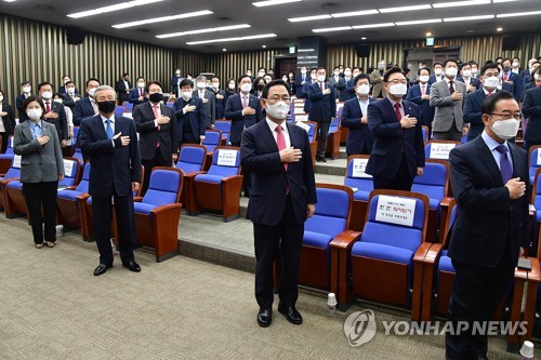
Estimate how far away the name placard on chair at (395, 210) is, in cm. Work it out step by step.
Opposite edges: (376, 208), (414, 213)
Actual span ≈ 26.1 cm
Apparent span = √((414 - 376)² + (213 - 208)²) = 38 px
Focal length ≈ 410 px
Depth = focal length × actual span / apparent span = 410 × 26.1 / 38 = 281.6 cm
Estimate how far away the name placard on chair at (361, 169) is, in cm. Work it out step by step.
Opposite edges: (351, 176), (372, 176)
Actual span ≈ 18.9 cm
Apparent span = 372 - 351 = 21 px
Depth = focal length × actual span / apparent span = 410 × 18.9 / 21 = 369.0 cm
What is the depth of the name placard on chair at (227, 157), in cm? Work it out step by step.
Opposite edges: (217, 157), (236, 157)
Actual span ≈ 22.3 cm
Apparent span = 236 - 217 = 19 px
Depth = focal length × actual span / apparent span = 410 × 22.3 / 19 = 481.2 cm
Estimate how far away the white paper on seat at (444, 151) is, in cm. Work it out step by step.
Opposite edges: (430, 144), (456, 145)
Actual span ≈ 25.5 cm
Apparent span = √((456 - 430)² + (145 - 144)²) = 26 px
Depth = focal length × actual span / apparent span = 410 × 25.5 / 26 = 402.1 cm
